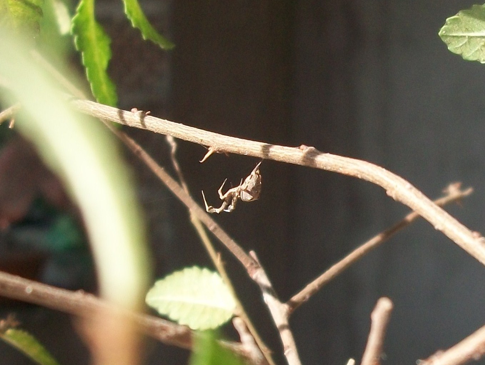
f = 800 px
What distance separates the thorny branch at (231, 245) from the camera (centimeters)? I'd estimate 14 centimeters.
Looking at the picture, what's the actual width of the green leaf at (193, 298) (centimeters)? Something like 1 centimeter.
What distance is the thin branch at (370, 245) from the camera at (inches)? 6 inches or so.
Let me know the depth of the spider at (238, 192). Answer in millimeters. 151 millimeters.
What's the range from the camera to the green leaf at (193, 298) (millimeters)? 147 millimeters from the camera.
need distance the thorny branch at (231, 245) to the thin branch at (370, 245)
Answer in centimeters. roughly 3 centimeters
